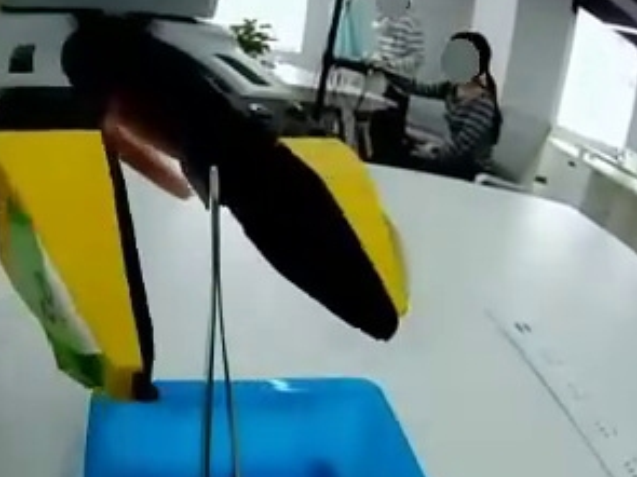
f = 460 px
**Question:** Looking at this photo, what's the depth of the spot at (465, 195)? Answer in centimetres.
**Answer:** It's roughly 77.5 cm from the lens.

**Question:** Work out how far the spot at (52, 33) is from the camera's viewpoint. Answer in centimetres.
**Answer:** Its depth is about 10.5 cm.

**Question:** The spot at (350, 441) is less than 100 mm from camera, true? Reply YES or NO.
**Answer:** NO

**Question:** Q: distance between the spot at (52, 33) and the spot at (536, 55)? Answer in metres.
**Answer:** approx 4.501 m

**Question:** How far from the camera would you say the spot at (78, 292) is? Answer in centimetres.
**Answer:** The spot at (78, 292) sits about 6.1 cm away.

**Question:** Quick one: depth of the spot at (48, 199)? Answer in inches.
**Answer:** Close to 2.5 in.

